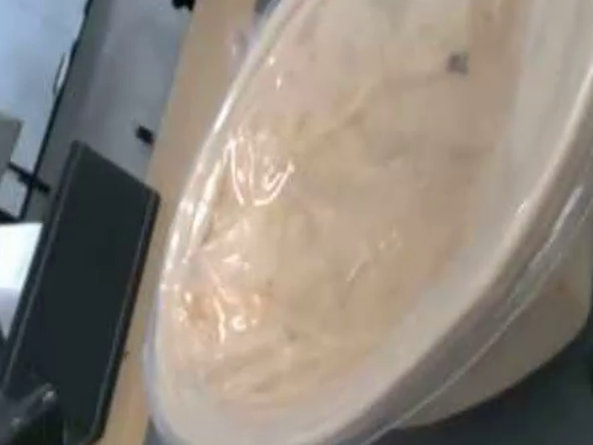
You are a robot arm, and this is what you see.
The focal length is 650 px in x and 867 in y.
Using depth, how far is point (325, 201) from the bowl at (387, 177)? Give it in cm. A rough figure will do.

3 centimeters

How far would I have to move to get from point (19, 19) to point (409, 167) in a straight line? Give it in cm. A rough figure will do.

277 centimeters

Estimate the camera's range to the bowl at (387, 177). Give it in cm. A rough figure will do.

21 centimeters

Estimate the distance from the camera to point (341, 249). Give it in cm. A rough figure will do.

22 centimeters

From this vantage point, how far off is point (385, 14)? Give it in cm. A rough figure will do.

22 centimeters

Need depth of point (31, 22) from the camera. Give it in cm. A rough figure will do.

268 centimeters

is point (132, 325) behind point (325, 201) depth-wise

yes

